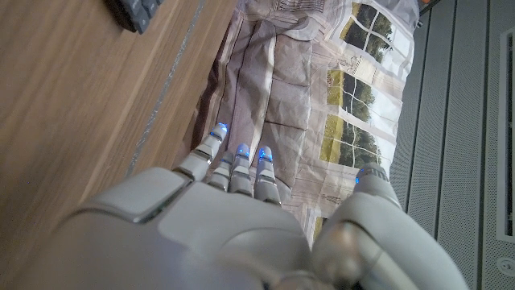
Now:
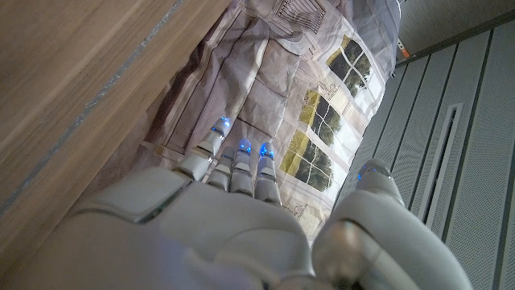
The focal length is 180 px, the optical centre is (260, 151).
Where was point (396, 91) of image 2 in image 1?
[425, 42]
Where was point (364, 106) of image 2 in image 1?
[394, 68]
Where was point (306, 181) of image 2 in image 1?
[352, 165]
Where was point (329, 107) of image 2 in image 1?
[356, 81]
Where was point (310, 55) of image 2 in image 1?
[321, 36]
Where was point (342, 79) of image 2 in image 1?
[362, 48]
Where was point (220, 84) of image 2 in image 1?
[241, 95]
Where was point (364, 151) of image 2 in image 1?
[406, 116]
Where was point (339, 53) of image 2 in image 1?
[352, 22]
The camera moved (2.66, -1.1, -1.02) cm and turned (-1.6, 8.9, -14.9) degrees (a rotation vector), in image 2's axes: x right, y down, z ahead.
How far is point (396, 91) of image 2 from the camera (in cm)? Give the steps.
Match in image 1: (425, 42)
Lens distortion: small, but non-square pixels can throw off triangulation
Depth by eye ≈ 200.3 cm
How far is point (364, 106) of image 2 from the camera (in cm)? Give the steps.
Match in image 1: (394, 68)
Lens distortion: small, but non-square pixels can throw off triangulation
Depth by eye ≈ 95.2 cm
